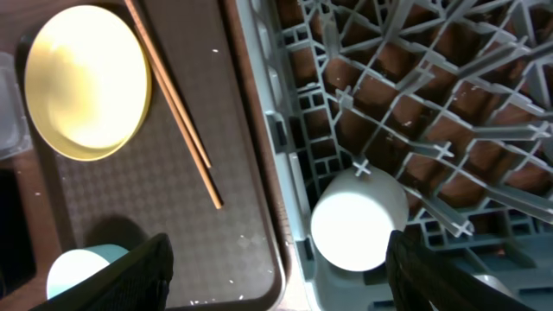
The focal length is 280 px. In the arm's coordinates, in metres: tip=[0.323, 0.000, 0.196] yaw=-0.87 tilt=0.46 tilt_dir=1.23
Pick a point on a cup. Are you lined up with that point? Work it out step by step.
Cup: pixel (361, 207)
Where the gripper would land: (321, 183)
Gap right in the picture: about 0.034 m
Gap up in the picture: about -0.004 m
Picture right, in the arm's axes = (cos(yaw), sin(yaw)) = (cos(-0.87), sin(-0.87)) = (0.645, -0.764)
Picture up, in the arm's axes = (-sin(yaw), cos(yaw)) = (0.764, 0.645)
Move = gap right * picture right + gap up * picture up = 0.034 * (0.645, -0.764) + (-0.004) * (0.764, 0.645) = (0.019, -0.029) m
New position = tip + move = (0.323, 0.000) + (0.019, -0.029) = (0.342, -0.029) m
Distance to move = sqrt(0.019^2 + (-0.029)^2) = 0.035 m
Lined up (within 0.02 m)? 0.035 >= 0.02, so no
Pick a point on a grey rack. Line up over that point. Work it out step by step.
Grey rack: pixel (505, 251)
Where the gripper would land: (321, 183)
Gap right in the picture: about 0.161 m
Gap up in the picture: about -0.054 m
Picture right, in the arm's axes = (cos(yaw), sin(yaw)) = (cos(-0.87), sin(-0.87)) = (0.645, -0.764)
Picture up, in the arm's axes = (-sin(yaw), cos(yaw)) = (0.764, 0.645)
Move = gap right * picture right + gap up * picture up = 0.161 * (0.645, -0.764) + (-0.054) * (0.764, 0.645) = (0.063, -0.158) m
New position = tip + move = (0.323, 0.000) + (0.063, -0.158) = (0.386, -0.158) m
Distance to move = sqrt(0.063^2 + (-0.158)^2) = 0.170 m
Lined up to begin with (within 0.02 m)? 0.170 >= 0.02, so no
